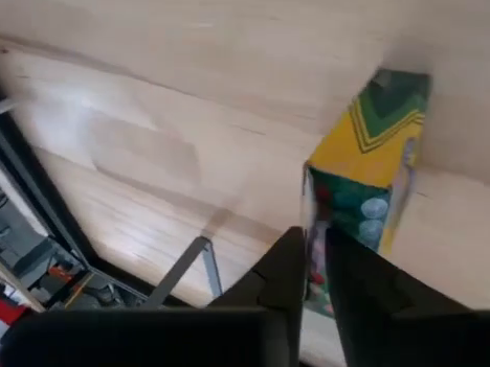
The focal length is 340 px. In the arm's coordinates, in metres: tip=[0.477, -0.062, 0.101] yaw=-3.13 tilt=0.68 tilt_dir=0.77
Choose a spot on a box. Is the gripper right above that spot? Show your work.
Box: at (360, 173)
Spot straight below the gripper: (409, 97)
Error right in the picture: about 0.006 m (measured in the arm's xy plane; from this camera angle, the point appears left of the landing spot)
Error up in the picture: about 0.027 m (measured in the arm's xy plane; from this camera angle, the point appears below the landing spot)
Picture right, in the arm's axes = (cos(yaw), sin(yaw)) = (cos(-3.13), sin(-3.13)) = (-1.000, -0.012)
Picture up, in the arm's axes = (-sin(yaw), cos(yaw)) = (0.012, -1.000)
Move = error right * picture right + error up * picture up = 0.006 * (-1.000, -0.012) + 0.027 * (0.012, -1.000) = (-0.006, -0.027) m
Target = tip + move = (0.477, -0.062) + (-0.006, -0.027) = (0.471, -0.089) m
Length of the move = sqrt((-0.006)^2 + (-0.027)^2) = 0.028 m
Lined up (within 0.02 m)? 0.028 >= 0.02, so no
